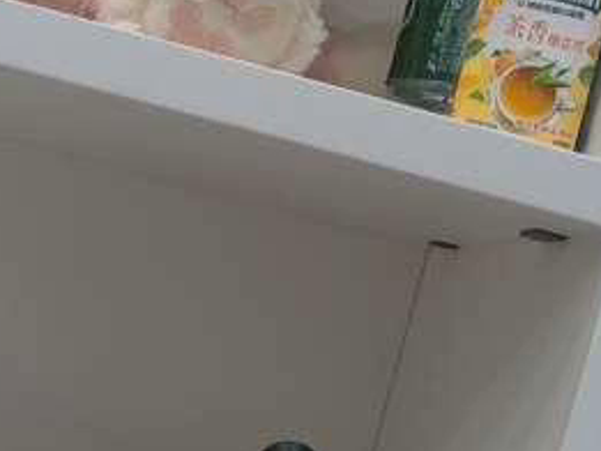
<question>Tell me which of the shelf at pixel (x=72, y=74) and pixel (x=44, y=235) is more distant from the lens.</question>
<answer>Pixel (x=44, y=235).</answer>
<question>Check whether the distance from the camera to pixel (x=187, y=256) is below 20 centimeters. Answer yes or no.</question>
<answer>No.</answer>
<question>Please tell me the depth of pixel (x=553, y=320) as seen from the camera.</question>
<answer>Approx. 29.0 centimeters.</answer>
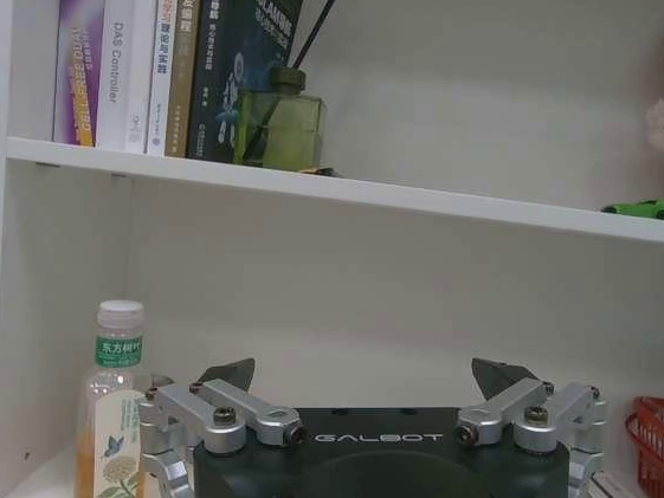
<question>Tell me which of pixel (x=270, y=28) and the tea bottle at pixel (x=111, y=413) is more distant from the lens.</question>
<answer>Pixel (x=270, y=28).</answer>
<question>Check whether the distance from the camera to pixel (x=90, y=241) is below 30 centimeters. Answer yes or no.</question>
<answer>No.</answer>
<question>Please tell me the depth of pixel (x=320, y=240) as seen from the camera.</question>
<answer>Approx. 64.6 centimeters.</answer>
